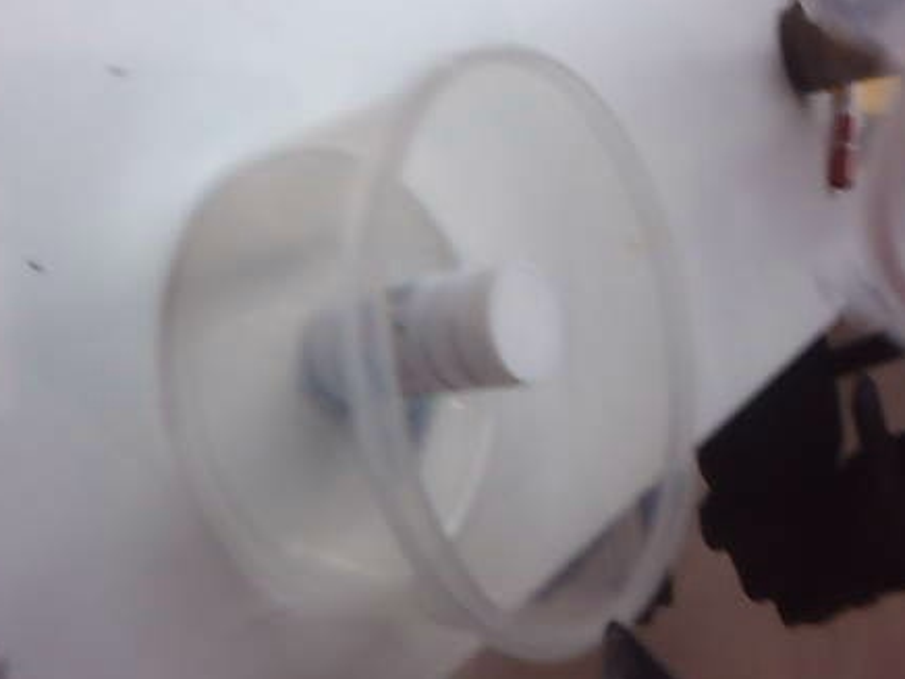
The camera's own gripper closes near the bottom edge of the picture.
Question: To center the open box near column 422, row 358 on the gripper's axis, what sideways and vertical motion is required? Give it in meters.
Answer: Move 0.017 meters right and 0.052 meters down.

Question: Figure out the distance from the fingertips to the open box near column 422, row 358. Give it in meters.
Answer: It measures 0.150 meters.

